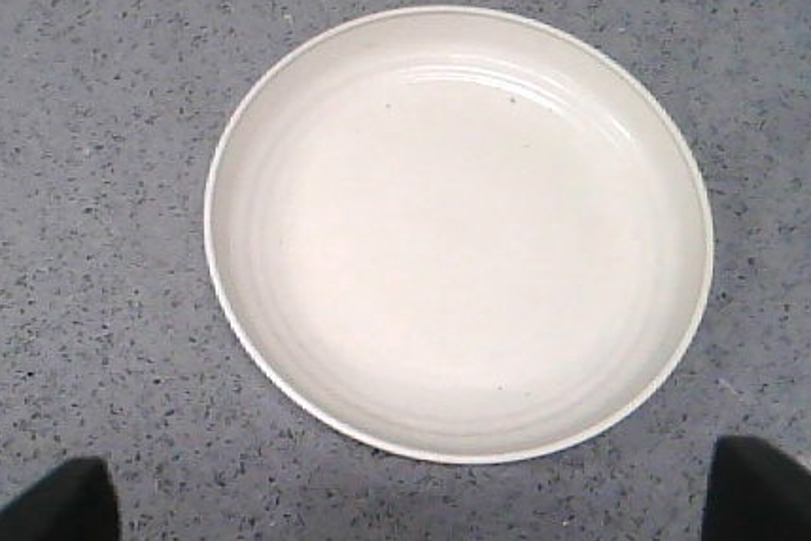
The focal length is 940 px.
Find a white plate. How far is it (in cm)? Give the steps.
Location: (458, 220)
Opposite edges: (207, 235), (711, 235)
Apparent size = 711 - 207 = 504 px
True size: about 19.4 cm
Distance = focal length * true size / apparent size = 940 * 19.4 / 504 = 36.2 cm
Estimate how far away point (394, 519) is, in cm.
33.9
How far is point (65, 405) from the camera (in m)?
0.35
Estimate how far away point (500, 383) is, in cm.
35.4
